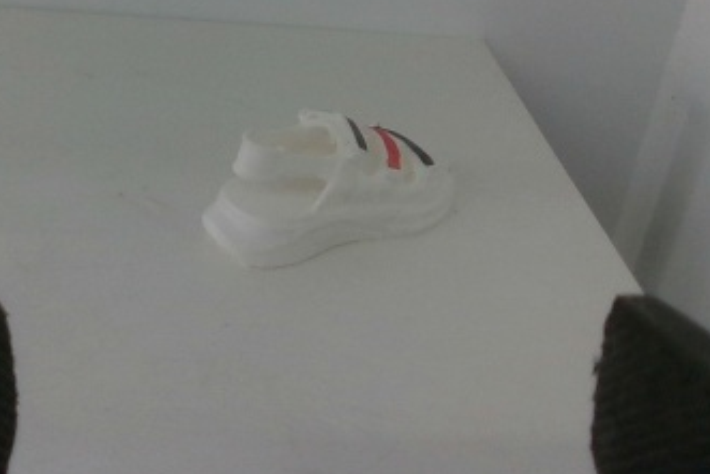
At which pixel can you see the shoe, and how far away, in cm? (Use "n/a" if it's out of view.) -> (329, 191), 40.8 centimeters
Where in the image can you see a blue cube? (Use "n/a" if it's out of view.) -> n/a
